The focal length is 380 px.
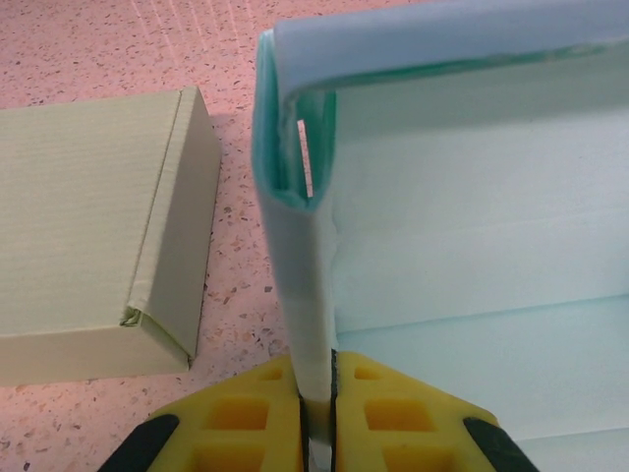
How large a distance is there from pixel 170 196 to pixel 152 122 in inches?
1.64

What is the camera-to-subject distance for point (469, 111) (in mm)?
79

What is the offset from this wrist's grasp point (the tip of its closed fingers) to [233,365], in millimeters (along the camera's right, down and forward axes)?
(-29, 10, 37)

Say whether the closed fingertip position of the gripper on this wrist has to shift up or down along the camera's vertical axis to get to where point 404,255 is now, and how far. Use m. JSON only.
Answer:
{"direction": "up", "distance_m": 0.029}

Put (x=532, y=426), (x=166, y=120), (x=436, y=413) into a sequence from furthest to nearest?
(x=166, y=120) > (x=532, y=426) > (x=436, y=413)

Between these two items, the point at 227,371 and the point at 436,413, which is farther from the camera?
the point at 227,371

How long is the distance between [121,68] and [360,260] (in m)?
0.23

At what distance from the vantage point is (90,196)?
4.97 inches

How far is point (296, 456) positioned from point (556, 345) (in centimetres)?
10.6

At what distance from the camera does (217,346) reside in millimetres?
134

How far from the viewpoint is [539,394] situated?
11.5 cm

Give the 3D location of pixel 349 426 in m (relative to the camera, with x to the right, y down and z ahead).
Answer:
(0.006, 0.030, 0.060)

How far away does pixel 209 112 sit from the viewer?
21.3 cm

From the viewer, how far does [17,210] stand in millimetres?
125

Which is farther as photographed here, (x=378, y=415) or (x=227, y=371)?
(x=227, y=371)

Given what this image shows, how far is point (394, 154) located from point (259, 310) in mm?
81

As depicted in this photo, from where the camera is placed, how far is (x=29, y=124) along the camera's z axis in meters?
0.15

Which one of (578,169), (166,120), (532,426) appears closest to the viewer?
(578,169)

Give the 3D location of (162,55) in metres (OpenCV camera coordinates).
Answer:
(-0.101, -0.120, 0.253)

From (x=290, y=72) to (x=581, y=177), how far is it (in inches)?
3.05

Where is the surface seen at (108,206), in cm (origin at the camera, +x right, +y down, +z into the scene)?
(-6.7, -0.9, 12.3)

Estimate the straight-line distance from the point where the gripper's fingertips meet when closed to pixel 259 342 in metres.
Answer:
0.05

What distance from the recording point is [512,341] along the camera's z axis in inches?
4.91

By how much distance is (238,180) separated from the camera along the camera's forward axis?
0.18 m

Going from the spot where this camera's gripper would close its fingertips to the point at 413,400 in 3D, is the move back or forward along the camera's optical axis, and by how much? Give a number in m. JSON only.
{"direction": "back", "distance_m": 0.024}

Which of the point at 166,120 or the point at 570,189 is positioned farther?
the point at 166,120

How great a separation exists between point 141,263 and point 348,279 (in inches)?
2.36
